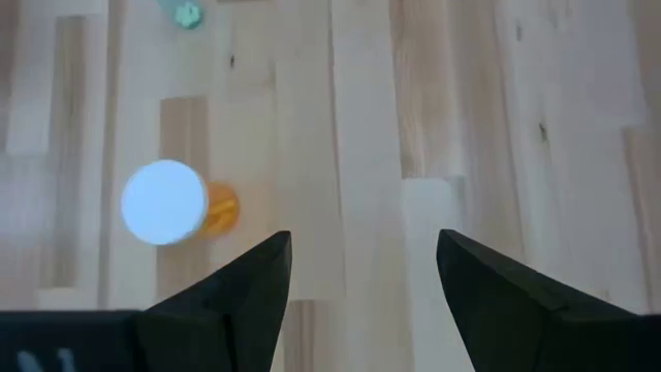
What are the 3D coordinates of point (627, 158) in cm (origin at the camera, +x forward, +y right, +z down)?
(22.7, 19.7, -2.0)

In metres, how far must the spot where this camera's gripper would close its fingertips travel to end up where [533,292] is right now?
0.052

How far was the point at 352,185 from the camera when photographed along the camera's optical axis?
23.6cm

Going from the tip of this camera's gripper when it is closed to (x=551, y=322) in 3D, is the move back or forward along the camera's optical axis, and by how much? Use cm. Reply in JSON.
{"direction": "back", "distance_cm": 5.0}

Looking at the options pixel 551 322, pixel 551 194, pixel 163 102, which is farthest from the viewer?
pixel 163 102

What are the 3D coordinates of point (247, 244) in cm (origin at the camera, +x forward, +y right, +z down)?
(23.6, -6.4, 3.9)

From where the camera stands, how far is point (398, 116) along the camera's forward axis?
241 millimetres

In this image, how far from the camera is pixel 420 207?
0.758 ft

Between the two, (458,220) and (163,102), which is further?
(163,102)

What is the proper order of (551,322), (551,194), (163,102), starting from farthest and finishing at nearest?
(163,102) → (551,194) → (551,322)

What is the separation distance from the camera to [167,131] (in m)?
0.250

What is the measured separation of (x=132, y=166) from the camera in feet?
0.813

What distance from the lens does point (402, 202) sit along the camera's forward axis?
0.232 meters

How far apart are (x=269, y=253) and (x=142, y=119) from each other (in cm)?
22.3

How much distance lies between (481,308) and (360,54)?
212 millimetres

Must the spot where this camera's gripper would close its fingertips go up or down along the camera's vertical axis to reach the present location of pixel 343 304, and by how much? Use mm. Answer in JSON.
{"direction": "down", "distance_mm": 60}

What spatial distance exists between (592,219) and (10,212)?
416 millimetres

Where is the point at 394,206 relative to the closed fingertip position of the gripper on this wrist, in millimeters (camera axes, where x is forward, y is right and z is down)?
(123, 28, -6)

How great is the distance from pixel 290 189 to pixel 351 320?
9.9cm

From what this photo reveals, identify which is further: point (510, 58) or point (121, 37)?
point (121, 37)

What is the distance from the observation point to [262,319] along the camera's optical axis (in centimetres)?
7.6

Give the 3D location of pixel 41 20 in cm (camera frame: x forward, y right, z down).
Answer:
(27.5, -24.5, -13.9)

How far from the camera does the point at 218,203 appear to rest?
202 millimetres

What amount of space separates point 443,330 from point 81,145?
0.295 meters

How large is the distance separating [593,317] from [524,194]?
192 mm

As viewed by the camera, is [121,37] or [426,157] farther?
[121,37]

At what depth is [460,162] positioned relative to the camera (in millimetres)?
233
